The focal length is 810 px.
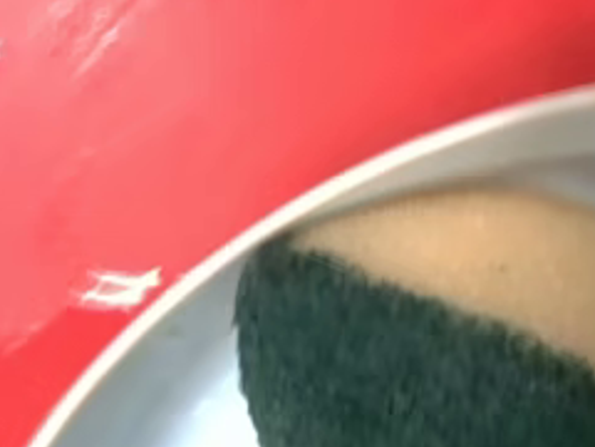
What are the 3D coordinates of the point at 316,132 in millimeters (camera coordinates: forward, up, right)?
(96, 10, 3)

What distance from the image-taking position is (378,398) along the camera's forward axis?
8.7 cm

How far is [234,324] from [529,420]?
3.5cm

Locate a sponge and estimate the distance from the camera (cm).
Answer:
(474, 430), 8.5 cm

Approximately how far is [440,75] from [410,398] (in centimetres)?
3.7

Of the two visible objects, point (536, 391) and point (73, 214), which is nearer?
point (536, 391)

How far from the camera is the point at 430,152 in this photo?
0.088 meters

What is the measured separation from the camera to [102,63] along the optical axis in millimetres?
101

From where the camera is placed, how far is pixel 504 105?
3.55 inches

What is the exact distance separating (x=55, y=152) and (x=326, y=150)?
3.3 cm

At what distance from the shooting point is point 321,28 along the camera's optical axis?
96 millimetres

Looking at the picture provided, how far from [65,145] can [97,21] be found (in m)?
0.015

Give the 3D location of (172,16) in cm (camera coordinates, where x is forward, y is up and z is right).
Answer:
(9.9, 2.4, -1.4)

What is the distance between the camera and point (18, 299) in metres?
0.106

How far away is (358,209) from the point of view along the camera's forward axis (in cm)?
9.0

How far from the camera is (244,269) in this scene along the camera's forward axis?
0.093 meters
